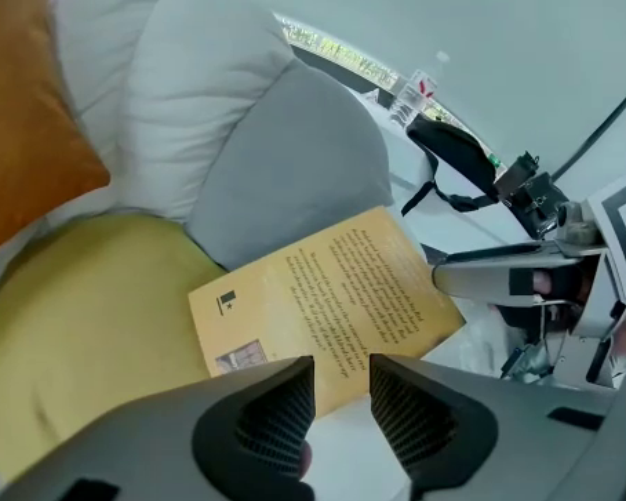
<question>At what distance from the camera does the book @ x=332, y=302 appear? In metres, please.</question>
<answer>~0.19 m.</answer>
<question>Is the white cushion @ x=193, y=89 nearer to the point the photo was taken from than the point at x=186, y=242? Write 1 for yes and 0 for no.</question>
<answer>1</answer>
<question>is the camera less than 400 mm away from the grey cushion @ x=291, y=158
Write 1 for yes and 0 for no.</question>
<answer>1</answer>
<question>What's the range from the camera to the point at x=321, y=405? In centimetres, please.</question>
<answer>~15 cm.</answer>
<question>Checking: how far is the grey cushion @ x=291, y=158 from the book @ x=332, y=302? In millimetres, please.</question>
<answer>~183 mm.</answer>
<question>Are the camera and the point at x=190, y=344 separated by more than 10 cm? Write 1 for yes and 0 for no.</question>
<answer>1</answer>
